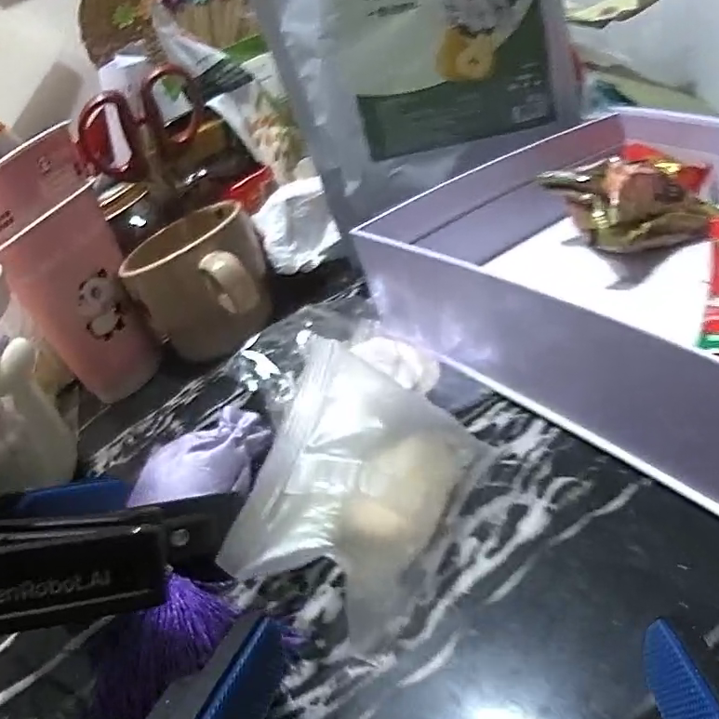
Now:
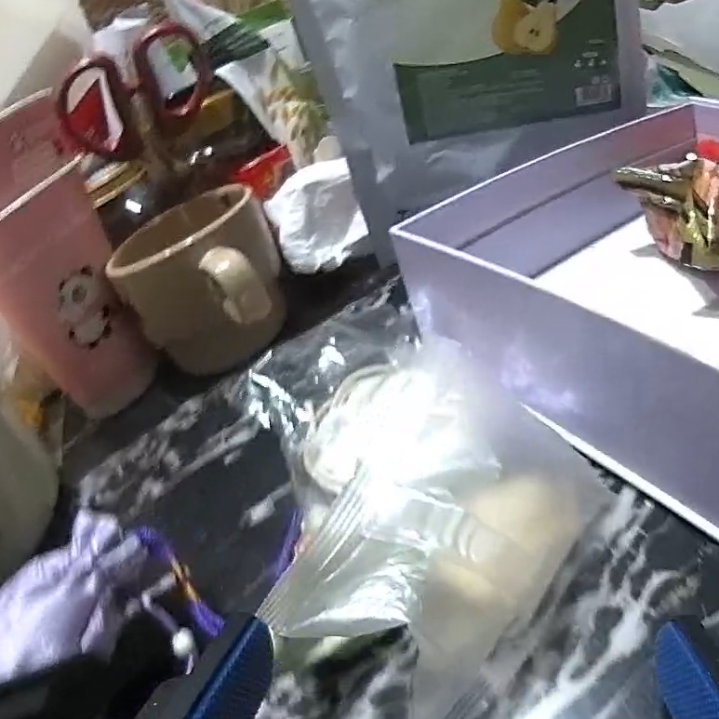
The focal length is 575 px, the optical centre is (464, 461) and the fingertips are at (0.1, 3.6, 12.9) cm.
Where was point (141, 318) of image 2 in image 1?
[149, 313]
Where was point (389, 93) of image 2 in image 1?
[353, 120]
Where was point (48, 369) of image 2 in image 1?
[67, 361]
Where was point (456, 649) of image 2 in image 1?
[373, 559]
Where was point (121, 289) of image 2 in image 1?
[132, 288]
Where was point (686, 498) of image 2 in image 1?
[583, 421]
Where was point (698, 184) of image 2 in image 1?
[605, 180]
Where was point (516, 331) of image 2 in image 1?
[450, 305]
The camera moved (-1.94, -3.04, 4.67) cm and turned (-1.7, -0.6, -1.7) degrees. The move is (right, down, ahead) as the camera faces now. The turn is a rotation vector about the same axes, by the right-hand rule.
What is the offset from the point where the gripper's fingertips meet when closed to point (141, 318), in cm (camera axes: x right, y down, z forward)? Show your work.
Same point in image 1: (149, 313)
Lens distortion: too large to triangulate
Estimated depth ≈ 24.1 cm
Right of the camera ≈ -15.7 cm
Down from the camera ≈ -6.9 cm
From the fingertips = (right, down, depth) − fingertips = (-15.7, -6.9, 24.1) − (0.1, 3.6, 12.9) = (-15.8, -10.5, 11.2) cm
Between the fingers? no
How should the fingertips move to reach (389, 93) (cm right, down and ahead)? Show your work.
Same point in image 1: (353, 120)
Lens distortion: too large to triangulate
Estimated depth ≈ 23.6 cm
Right of the camera ≈ -3.7 cm
Down from the camera ≈ -17.9 cm
From the fingertips = (right, down, depth) − fingertips = (-3.7, -17.9, 23.6) − (0.1, 3.6, 12.9) = (-3.8, -21.5, 10.7) cm
Between the fingers? no
